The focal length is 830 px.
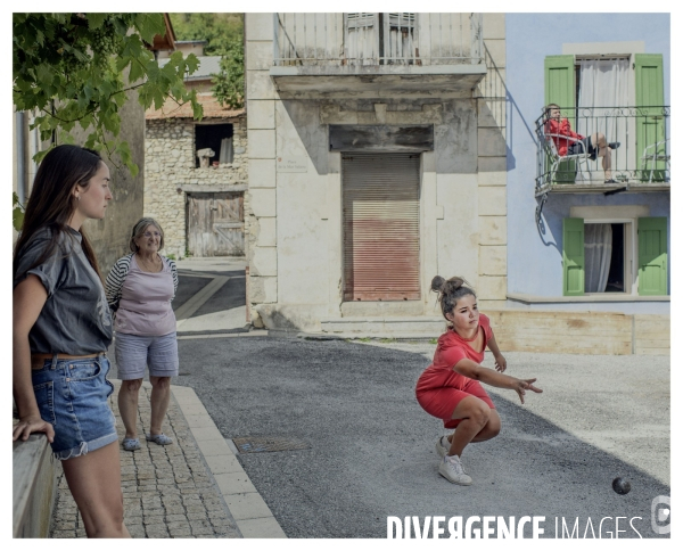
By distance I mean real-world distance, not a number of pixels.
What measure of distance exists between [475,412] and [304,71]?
29.7 feet

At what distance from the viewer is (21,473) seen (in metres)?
2.51

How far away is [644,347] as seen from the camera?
1108 cm

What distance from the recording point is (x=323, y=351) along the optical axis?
1173 centimetres

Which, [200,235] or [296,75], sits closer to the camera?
[296,75]

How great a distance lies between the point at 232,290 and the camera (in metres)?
19.4

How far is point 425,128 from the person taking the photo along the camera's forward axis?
13.9 metres

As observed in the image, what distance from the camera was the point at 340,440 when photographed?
6344mm

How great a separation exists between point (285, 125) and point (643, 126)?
6019 millimetres

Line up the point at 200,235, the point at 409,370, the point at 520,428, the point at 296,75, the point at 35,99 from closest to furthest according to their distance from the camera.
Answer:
the point at 35,99
the point at 520,428
the point at 409,370
the point at 296,75
the point at 200,235

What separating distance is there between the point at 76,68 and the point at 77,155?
68.5 inches

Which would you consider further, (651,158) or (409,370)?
(651,158)

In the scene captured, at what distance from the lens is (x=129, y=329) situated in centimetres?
568

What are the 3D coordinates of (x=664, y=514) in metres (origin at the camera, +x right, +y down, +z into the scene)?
(1.81, 1.34, 4.64)

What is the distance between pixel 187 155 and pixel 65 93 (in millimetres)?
24807

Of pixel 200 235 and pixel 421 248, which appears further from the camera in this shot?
pixel 200 235

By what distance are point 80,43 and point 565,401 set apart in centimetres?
567

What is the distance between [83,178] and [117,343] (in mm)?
2982

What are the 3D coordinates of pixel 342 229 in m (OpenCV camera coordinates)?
(0.01, -0.79, 14.20)

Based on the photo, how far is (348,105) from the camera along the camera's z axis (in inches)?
545

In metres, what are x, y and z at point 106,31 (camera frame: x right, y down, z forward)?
(-1.20, -1.25, 4.23)

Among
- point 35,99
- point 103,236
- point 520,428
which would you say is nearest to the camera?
point 35,99

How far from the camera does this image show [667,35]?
1396cm
